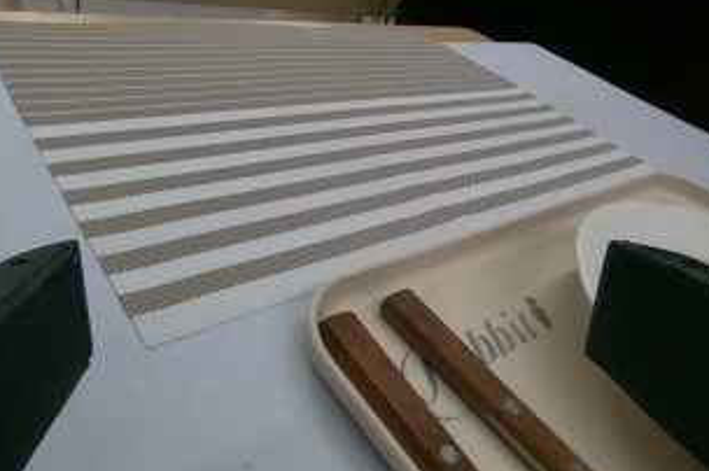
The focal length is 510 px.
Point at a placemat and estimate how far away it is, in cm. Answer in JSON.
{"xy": [269, 152], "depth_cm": 29.6}
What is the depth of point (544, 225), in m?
0.299
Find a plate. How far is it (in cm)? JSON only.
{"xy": [668, 227], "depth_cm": 27.2}
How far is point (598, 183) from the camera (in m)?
0.377
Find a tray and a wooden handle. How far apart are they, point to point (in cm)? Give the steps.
Tray: pixel (495, 278), depth ≈ 25.1 cm
Wooden handle: pixel (399, 406), depth ≈ 16.6 cm
Difference across the image ≈ 7.6 cm
Depth difference = 25.1 - 16.6 = 8.5 cm
Distance = sqrt(difference across the image^2 + depth difference^2) = sqrt(7.6^2 + 8.5^2) = 11.4 cm
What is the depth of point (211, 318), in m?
0.194
